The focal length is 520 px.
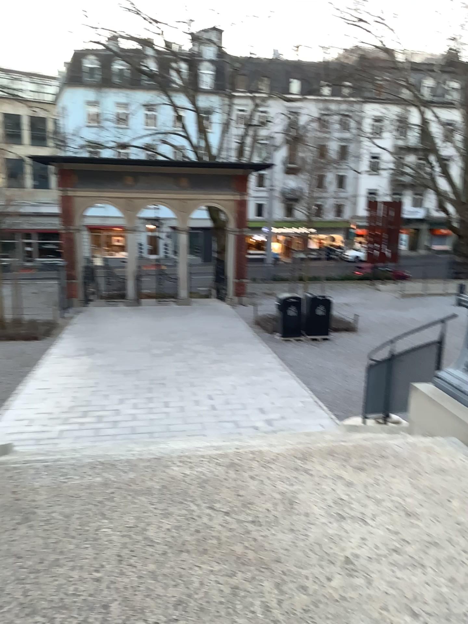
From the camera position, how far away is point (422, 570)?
7.53 feet

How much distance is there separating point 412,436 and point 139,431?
77.3 inches

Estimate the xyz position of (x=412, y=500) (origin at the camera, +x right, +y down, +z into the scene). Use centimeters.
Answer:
(99, 108, 287)

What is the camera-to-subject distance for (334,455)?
3354 mm

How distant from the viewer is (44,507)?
2734 millimetres

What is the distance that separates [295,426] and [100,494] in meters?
1.74

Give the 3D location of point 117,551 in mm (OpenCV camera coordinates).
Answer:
(-534, 1131, 2383)

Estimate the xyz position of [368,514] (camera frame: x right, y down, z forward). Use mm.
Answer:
(709, 1099, 2719)

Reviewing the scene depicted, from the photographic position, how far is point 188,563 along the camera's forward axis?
232cm

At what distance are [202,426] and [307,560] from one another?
1.67 meters

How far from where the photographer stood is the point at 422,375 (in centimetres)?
453

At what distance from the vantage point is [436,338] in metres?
4.68

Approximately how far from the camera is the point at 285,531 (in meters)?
2.56

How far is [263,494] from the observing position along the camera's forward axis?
2.89 metres

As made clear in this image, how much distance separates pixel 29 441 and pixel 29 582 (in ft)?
4.87

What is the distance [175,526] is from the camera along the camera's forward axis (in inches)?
102
